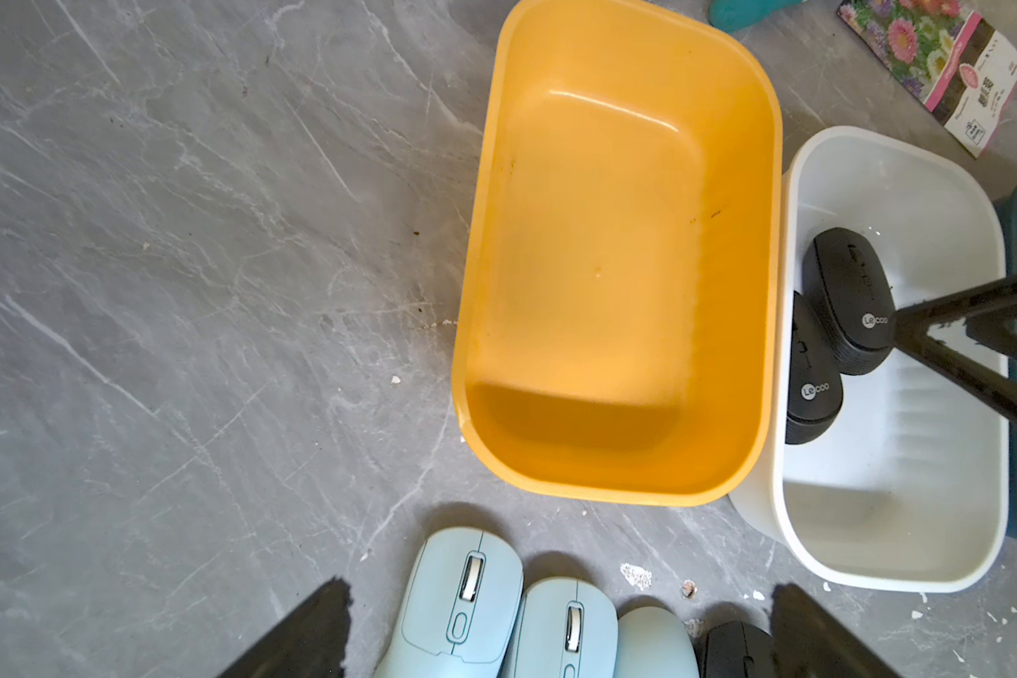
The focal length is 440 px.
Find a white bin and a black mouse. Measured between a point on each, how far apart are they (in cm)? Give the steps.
White bin: at (885, 501), depth ≈ 30.3 cm
Black mouse: at (842, 268), depth ≈ 28.3 cm
Offset across the image ≈ 15.4 cm
Depth offset = 30.3 - 28.3 = 2.0 cm
Straight-line distance = √(offset across the image² + depth offset²) = √(15.4² + 2.0²) = 15.5 cm
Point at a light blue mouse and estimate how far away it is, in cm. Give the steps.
Position in the image: (439, 667)
Edge pixels: (394, 628), (499, 667)
Span in the image = √((499 - 394)² + (667 - 628)²) = 112 px
Real span ≈ 5.4 cm
Depth = focal length × real span / span in the image = 440 × 5.4 / 112 = 21.2 cm
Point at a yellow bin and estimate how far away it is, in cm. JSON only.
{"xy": [616, 314], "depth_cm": 27.9}
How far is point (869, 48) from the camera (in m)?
0.361
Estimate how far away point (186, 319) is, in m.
0.226
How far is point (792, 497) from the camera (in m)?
0.295
